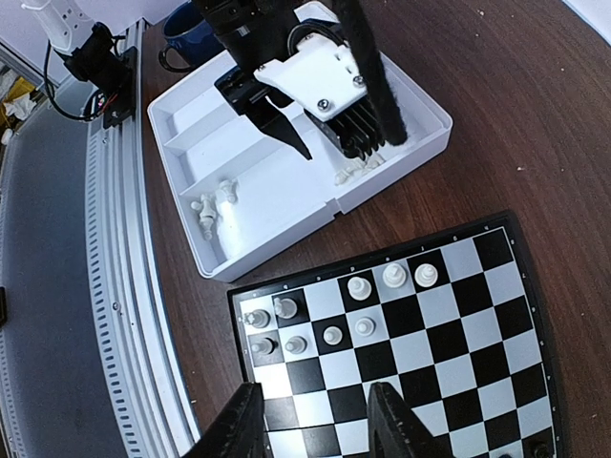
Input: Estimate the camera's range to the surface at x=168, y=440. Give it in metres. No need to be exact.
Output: 0.29 metres
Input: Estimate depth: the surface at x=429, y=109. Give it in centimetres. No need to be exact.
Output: 28 centimetres
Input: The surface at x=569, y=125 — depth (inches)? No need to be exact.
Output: 11 inches
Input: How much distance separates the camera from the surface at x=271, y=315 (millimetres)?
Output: 288 millimetres
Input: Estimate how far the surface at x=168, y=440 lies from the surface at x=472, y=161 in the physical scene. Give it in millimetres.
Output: 448 millimetres
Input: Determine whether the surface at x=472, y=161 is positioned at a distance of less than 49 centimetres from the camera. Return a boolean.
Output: True
